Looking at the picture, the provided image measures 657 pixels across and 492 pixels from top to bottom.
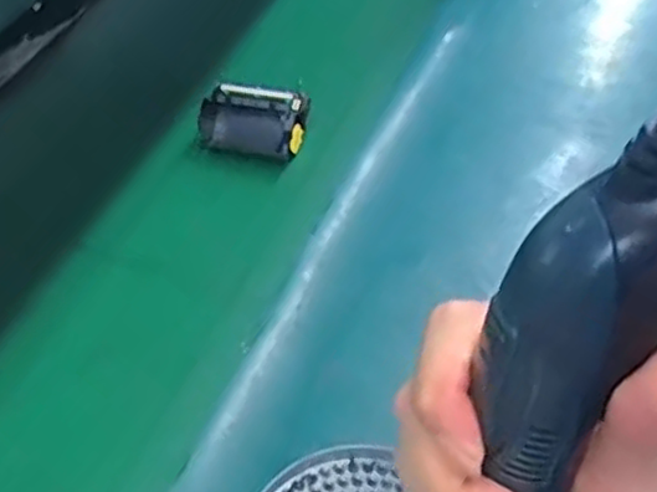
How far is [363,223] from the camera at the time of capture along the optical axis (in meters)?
0.499

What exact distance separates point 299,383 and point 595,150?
27.3 centimetres

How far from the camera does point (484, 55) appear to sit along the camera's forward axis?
61.9 centimetres

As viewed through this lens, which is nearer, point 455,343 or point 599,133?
point 455,343

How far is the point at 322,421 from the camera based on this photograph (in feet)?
1.328

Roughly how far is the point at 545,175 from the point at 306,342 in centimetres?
21.3

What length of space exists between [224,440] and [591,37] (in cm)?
44.6

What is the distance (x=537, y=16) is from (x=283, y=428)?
1.436 ft

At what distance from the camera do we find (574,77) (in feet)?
2.026

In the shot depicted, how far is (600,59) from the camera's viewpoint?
63.6 centimetres

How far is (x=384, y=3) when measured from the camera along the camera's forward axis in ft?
2.181

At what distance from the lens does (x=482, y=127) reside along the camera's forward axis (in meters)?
0.568

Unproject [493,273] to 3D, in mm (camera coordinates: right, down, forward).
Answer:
(96, 15, 485)

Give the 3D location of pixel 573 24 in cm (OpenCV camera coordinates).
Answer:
(19.8, -18.2, 66.5)

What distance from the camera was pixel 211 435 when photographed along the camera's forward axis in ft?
1.327

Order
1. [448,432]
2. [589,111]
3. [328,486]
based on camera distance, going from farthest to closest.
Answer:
1. [589,111]
2. [328,486]
3. [448,432]

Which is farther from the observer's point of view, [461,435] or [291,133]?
[291,133]

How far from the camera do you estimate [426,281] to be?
0.474 m

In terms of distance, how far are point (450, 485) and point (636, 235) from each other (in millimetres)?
95

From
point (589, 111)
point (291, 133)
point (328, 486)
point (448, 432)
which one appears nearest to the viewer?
point (448, 432)

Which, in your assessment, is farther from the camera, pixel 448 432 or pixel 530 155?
pixel 530 155

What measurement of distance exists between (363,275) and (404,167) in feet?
0.311

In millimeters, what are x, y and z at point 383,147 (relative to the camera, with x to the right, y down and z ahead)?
(36, -67, 540)
